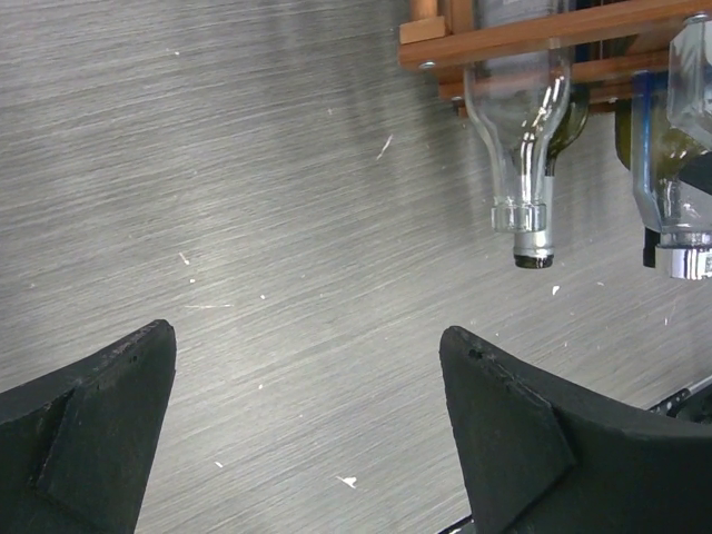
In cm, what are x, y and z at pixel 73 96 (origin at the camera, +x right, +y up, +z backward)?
(-18.6, 11.3, -30.1)

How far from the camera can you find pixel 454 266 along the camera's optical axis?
452 millimetres

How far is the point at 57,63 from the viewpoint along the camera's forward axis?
29.5 cm

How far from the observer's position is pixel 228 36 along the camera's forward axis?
0.341 meters

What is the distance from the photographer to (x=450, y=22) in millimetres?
224

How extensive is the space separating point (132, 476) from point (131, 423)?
0.045 ft

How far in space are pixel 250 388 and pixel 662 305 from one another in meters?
0.490

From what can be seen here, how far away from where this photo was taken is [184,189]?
0.339m

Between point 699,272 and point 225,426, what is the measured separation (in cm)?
35.8

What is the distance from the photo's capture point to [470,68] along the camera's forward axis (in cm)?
26.6

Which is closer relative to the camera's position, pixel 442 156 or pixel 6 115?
pixel 6 115

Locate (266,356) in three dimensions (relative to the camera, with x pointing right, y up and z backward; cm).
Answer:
(-7.2, -7.2, -38.1)

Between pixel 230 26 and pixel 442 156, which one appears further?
pixel 442 156

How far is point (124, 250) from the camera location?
1.068 ft

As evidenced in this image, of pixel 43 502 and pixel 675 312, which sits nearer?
pixel 43 502

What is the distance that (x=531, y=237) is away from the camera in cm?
37.0

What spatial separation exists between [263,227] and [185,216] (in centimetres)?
5.9

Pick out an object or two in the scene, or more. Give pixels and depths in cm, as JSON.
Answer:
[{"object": "brown wooden lattice wine rack", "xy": [554, 31], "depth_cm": 20.5}]
